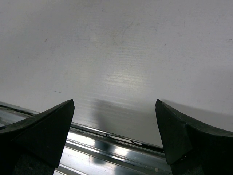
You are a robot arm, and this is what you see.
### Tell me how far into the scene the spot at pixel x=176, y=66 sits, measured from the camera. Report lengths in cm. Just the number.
15.6

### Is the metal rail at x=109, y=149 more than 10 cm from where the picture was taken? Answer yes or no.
yes

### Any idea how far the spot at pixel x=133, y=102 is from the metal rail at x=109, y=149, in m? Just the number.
0.059

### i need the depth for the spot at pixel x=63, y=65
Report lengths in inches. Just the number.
8.0

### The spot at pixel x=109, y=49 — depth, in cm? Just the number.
18.6

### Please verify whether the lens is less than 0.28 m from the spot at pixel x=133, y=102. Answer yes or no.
yes

